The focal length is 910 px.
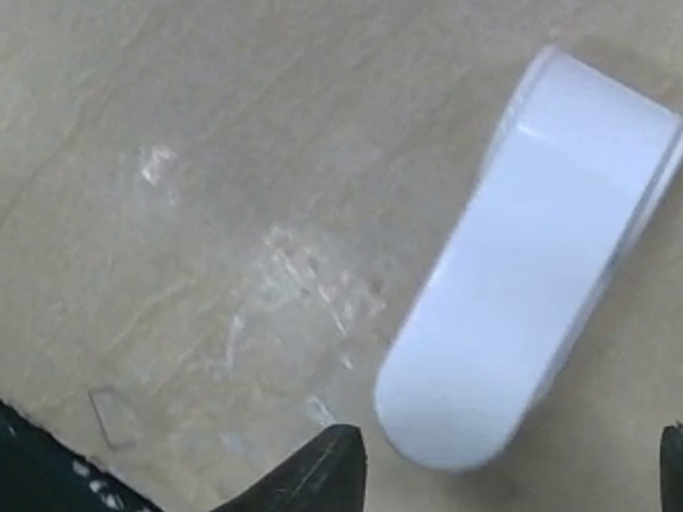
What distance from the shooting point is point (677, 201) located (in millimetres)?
153

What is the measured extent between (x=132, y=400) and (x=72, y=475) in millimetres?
21

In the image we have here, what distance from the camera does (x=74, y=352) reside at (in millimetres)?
194

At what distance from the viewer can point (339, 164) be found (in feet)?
0.565

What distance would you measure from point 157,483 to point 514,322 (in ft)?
0.319

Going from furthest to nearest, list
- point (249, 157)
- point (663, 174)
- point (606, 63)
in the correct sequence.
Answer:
point (249, 157), point (606, 63), point (663, 174)

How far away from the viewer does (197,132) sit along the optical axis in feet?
0.590

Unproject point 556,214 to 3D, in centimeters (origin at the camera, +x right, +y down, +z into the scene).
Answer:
(3.1, -0.6, 12.7)

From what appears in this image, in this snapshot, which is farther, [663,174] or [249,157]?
[249,157]

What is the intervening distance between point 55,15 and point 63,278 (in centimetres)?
4.9

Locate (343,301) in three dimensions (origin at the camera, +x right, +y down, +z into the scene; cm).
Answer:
(0.1, 0.9, 17.5)

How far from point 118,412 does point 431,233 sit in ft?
0.247

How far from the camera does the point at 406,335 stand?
0.132 metres

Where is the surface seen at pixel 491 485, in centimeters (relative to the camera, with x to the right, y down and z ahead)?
(2.9, 4.4, 17.1)

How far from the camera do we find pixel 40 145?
7.49 inches

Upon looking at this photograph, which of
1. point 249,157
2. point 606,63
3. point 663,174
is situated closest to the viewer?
point 663,174

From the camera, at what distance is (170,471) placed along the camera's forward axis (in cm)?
19.1

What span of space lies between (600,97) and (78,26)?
102 millimetres

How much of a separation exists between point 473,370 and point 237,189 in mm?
68

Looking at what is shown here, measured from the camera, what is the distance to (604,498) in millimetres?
164

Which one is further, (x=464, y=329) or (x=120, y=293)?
(x=120, y=293)

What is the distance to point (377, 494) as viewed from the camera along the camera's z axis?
0.585 ft
